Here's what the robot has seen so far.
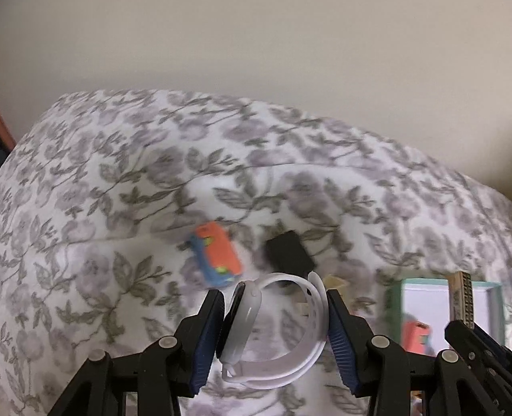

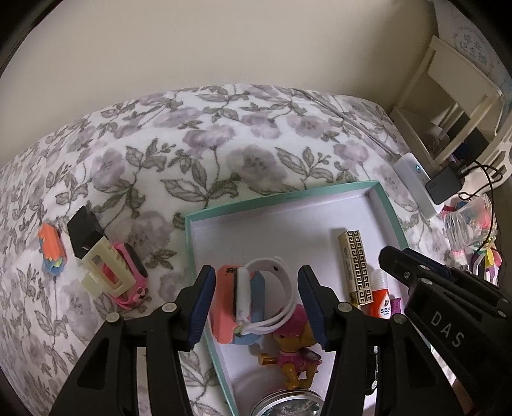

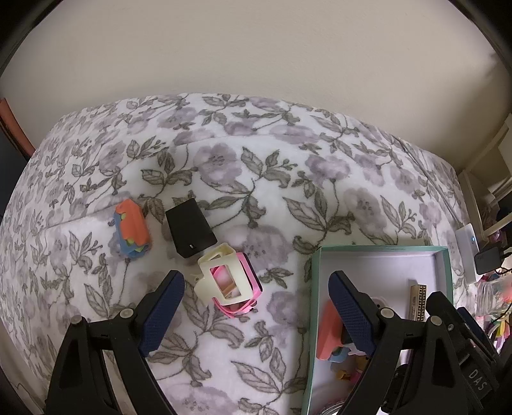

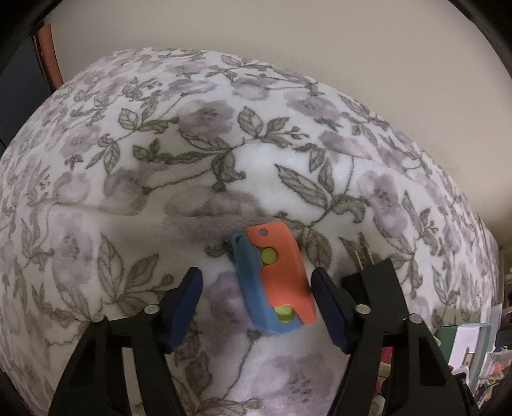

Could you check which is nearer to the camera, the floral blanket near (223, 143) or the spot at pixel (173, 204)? The spot at pixel (173, 204)
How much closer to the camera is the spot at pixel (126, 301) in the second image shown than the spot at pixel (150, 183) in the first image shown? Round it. 0.18 metres
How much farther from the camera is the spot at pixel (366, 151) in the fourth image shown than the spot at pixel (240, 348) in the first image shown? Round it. 0.11 metres
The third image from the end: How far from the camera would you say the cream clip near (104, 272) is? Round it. 0.15 metres
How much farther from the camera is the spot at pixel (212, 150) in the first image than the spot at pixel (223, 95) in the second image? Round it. 0.08 metres
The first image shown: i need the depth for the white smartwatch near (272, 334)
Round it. 0.24 metres
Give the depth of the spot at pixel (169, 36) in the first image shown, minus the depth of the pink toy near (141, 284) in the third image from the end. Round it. 0.23 metres
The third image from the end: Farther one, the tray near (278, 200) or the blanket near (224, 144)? The blanket
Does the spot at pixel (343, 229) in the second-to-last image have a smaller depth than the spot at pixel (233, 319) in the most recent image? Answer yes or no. No
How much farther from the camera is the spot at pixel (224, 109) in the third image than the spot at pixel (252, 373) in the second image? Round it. 0.17 metres
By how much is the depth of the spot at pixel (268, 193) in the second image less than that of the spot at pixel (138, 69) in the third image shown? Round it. 0.08 metres
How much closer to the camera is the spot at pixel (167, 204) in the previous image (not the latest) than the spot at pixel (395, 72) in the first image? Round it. 0.09 metres
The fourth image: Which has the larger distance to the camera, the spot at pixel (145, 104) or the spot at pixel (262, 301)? The spot at pixel (145, 104)
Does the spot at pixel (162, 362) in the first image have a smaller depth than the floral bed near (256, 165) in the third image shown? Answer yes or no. Yes
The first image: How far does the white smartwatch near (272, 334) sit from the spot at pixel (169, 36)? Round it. 0.53 metres
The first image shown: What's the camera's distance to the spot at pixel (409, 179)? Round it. 0.36 metres
